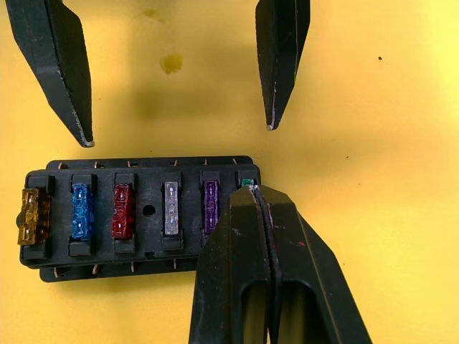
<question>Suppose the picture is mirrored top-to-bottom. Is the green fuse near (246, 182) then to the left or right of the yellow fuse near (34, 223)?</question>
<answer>right</answer>
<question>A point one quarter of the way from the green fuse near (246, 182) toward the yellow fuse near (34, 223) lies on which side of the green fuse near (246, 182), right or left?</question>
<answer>left</answer>
